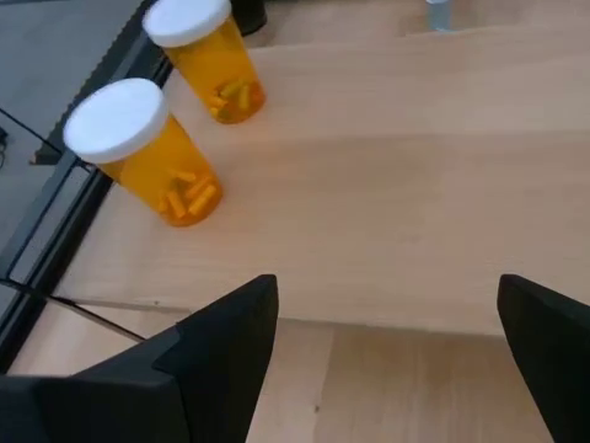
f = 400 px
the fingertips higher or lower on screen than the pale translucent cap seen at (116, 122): lower
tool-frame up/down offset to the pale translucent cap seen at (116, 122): 3.9 centimetres up
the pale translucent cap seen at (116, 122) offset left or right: 11.2 centimetres left
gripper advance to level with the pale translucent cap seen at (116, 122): 7.9 centimetres
